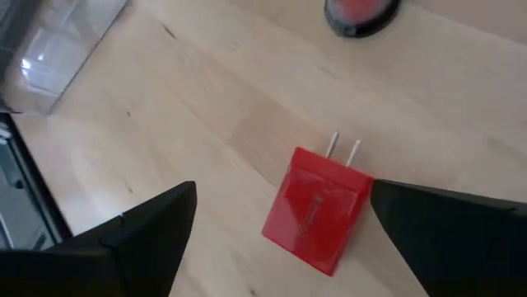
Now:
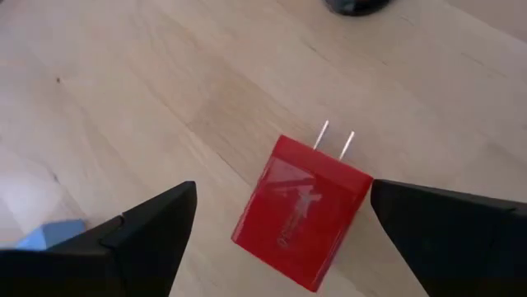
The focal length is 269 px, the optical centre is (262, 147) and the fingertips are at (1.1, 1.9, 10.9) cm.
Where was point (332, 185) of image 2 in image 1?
[340, 187]
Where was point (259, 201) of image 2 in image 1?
[281, 203]
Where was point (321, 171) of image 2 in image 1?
[331, 176]
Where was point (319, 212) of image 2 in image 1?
[330, 210]
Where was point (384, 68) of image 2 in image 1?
[387, 79]
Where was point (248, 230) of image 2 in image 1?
[273, 226]
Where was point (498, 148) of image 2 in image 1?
[499, 146]
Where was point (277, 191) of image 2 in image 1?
[295, 194]
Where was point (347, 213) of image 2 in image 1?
[353, 210]
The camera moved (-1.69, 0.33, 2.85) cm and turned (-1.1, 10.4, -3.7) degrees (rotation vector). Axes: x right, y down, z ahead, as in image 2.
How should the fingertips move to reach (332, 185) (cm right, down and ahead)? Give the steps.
Match in image 1: (340, 187)
Lens distortion: small
Corrected for the turn = (340, 187) rotated by (1.1, -10.4, 3.7) degrees = (287, 184)
Shift in x = 287 - 332 = -45 px
Pixels from centre = 287 - 262 = 25 px
Depth = (focal length * move right - pixels from centre * move ahead) / shift = (269 * (-1.69) - 25 * 2.85) / (-45) = (-454.61 - 71.25) / (-45) = -525.86 / (-45) = 11.7 cm
Right of the camera = (x - centre x) * depth / focal length = (332 - 262) * 11.7 / 269 = 3.0 cm
Down from the camera = (y - centre y) * depth / focal length = (185 - 147) * 11.7 / 269 = 1.7 cm
From the fingertips = (right, down, depth) - fingertips = (3.0, 1.7, 11.7) - (1.1, 1.9, 10.9) = (1.9, -0.2, 0.8) cm
Between the fingers? maybe
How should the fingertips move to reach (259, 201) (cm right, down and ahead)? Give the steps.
Match in image 1: (281, 203)
Lens distortion: small
Corrected for the turn = (281, 203) rotated by (1.1, -10.4, 3.7) degrees = (229, 197)
Shift in x = 229 - 259 = -30 px
Pixels from centre = 229 - 262 = -33 px
Depth = (focal length * move right - pixels from centre * move ahead) / shift = (269 * (-1.69) - (-33) * 2.85) / (-30) = (-454.61 - (-94.05)) / (-30) = -360.56 / (-30) = 12.0 cm
Right of the camera = (x - centre x) * depth / focal length = (259 - 262) * 12.0 / 269 = -0.1 cm
Down from the camera = (y - centre y) * depth / focal length = (201 - 147) * 12.0 / 269 = 2.4 cm
From the fingertips = (right, down, depth) - fingertips = (-0.1, 2.4, 12.0) - (1.1, 1.9, 10.9) = (-1.2, 0.5, 1.1) cm
Between the fingers? maybe
